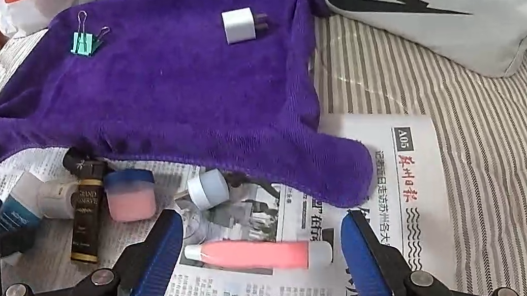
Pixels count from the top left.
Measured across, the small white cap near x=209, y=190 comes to 25 mm.
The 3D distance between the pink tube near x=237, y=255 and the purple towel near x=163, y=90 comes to 167 mm.
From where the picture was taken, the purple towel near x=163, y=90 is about 274 mm away.
